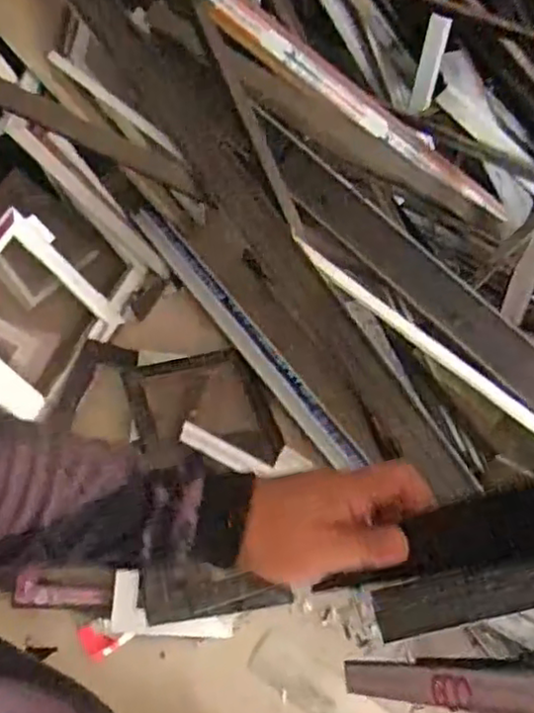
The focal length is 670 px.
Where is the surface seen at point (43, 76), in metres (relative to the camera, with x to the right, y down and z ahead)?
(-0.480, -0.599, 1.386)

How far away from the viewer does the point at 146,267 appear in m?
1.71

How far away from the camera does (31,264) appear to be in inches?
64.94

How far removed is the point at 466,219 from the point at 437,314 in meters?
0.34

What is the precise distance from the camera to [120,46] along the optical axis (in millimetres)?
1551

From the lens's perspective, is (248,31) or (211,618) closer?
(211,618)

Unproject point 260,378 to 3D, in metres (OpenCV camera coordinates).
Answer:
(-0.016, 0.051, 1.606)

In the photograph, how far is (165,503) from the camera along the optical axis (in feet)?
1.32

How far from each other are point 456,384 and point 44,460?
47.33 inches

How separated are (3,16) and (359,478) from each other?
59.76 inches

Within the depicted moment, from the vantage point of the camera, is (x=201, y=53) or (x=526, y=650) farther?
(x=201, y=53)

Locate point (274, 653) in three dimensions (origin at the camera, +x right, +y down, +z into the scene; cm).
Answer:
(1.3, 56.4, 129.8)

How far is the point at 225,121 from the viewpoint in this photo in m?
1.62

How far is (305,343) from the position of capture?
172.4 cm

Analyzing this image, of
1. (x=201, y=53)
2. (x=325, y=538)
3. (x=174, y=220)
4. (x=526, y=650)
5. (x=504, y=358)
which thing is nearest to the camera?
(x=325, y=538)

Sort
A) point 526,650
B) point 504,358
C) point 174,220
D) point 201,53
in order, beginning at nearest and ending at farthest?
point 526,650 → point 504,358 → point 201,53 → point 174,220

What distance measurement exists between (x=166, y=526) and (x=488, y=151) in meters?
1.40

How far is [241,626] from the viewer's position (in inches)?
51.87

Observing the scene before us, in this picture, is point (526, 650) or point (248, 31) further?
point (248, 31)

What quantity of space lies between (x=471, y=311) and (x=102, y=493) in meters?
1.13

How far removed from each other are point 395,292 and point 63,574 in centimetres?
88.8

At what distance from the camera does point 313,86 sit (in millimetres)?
1479

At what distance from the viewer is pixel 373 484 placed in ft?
1.34
